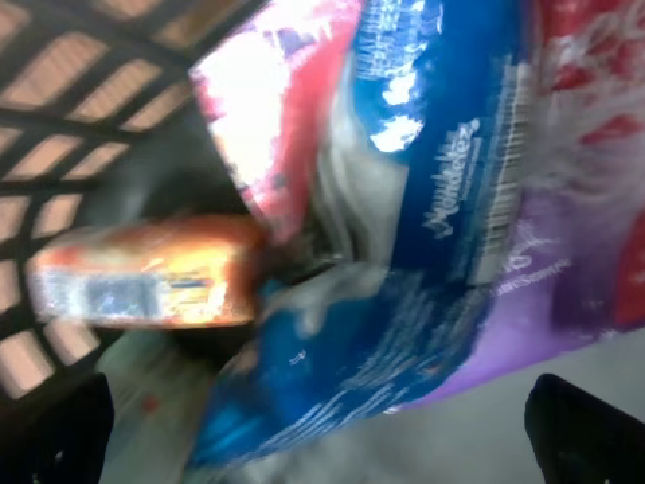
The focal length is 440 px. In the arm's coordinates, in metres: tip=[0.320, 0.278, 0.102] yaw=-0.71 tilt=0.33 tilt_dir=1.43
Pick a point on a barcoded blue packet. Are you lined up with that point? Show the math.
Barcoded blue packet: at (368, 331)
Where the gripper would land: (312, 397)
Offset right in the picture ≈ 0.012 m
Offset up in the picture ≈ 0.018 m
Picture right, in the arm's axes = (cos(yaw), sin(yaw)) = (cos(-0.71), sin(-0.71)) = (0.758, -0.652)
Picture up, in the arm's axes = (-sin(yaw), cos(yaw)) = (0.652, 0.758)
Move = offset right × picture right + offset up × picture up = 0.012 × (0.758, -0.652) + 0.018 × (0.652, 0.758) = (0.021, 0.006) m
New position = tip + move = (0.320, 0.278) + (0.021, 0.006) = (0.341, 0.284) m
Length of the move = √(0.021² + 0.006²) = 0.022 m
Lined up (within 0.02 m)? 0.022 ≥ 0.02, so no
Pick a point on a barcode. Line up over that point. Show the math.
Barcode: at (499, 217)
Where the gripper would land: (312, 397)
Offset right in the picture ≈ 0.035 m
Offset up in the picture ≈ 0.041 m
Picture right, in the arm's axes = (cos(yaw), sin(yaw)) = (cos(-0.71), sin(-0.71)) = (0.758, -0.652)
Picture up, in the arm's axes = (-sin(yaw), cos(yaw)) = (0.652, 0.758)
Move = offset right × picture right + offset up × picture up = 0.035 × (0.758, -0.652) + 0.041 × (0.652, 0.758) = (0.053, 0.008) m
New position = tip + move = (0.320, 0.278) + (0.053, 0.008) = (0.373, 0.286) m
Length of the move = √(0.053² + 0.008²) = 0.054 m
Already lined up (within 0.02 m)? 0.054 ≥ 0.02, so no
